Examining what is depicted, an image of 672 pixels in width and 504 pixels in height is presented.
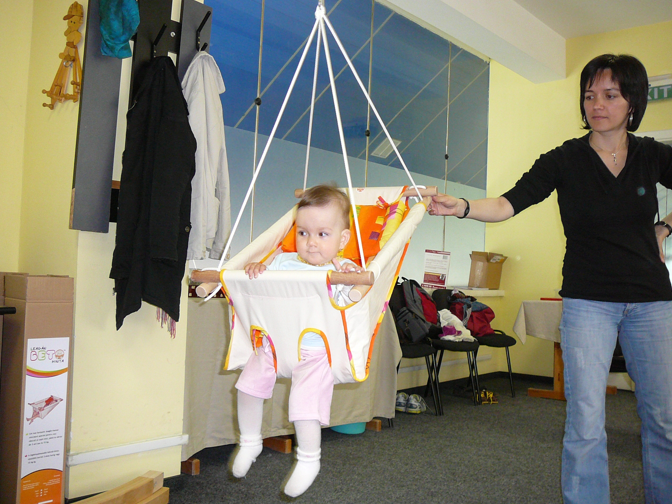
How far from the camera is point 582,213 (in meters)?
1.56

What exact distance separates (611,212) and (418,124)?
3823mm

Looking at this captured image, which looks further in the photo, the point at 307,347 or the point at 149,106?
the point at 149,106

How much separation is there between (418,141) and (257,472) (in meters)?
3.69

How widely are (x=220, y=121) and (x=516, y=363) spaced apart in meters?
4.23

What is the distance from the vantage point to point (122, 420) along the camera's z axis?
2.14 metres

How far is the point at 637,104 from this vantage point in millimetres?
1520

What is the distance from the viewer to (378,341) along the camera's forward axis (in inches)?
128

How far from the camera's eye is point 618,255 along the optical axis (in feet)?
4.94

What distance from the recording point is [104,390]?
209 cm

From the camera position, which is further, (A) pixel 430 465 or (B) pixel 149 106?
(A) pixel 430 465

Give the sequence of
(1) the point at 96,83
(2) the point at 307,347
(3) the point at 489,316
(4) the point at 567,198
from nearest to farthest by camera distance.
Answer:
(2) the point at 307,347, (4) the point at 567,198, (1) the point at 96,83, (3) the point at 489,316

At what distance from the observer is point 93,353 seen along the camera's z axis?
2.07 metres

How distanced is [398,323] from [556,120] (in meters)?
2.97

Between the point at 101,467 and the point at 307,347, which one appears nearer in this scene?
the point at 307,347

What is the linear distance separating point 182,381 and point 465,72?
4629 millimetres

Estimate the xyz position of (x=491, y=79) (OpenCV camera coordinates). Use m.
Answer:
(1.74, -1.93, 5.84)

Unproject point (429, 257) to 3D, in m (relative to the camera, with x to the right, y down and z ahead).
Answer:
(0.88, 0.05, 4.90)

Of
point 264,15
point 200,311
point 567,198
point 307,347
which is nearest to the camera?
point 307,347

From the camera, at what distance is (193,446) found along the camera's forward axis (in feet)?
7.92

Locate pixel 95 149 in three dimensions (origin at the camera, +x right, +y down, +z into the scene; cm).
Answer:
(-94, -40, 205)

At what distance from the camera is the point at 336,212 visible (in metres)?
1.48

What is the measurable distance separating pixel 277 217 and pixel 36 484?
2.25m
